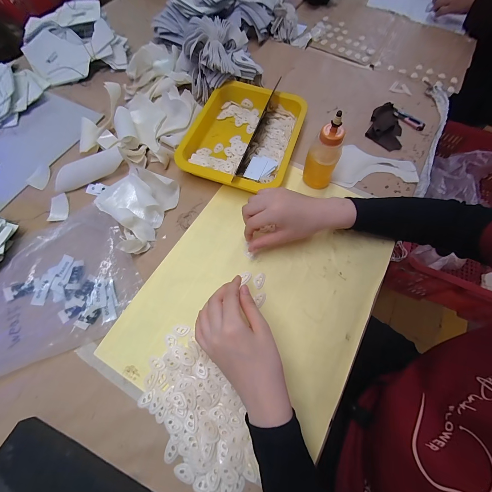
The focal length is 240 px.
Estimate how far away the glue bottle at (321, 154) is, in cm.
38.9
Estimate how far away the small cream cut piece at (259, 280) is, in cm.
36.8
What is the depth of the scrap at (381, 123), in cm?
49.7
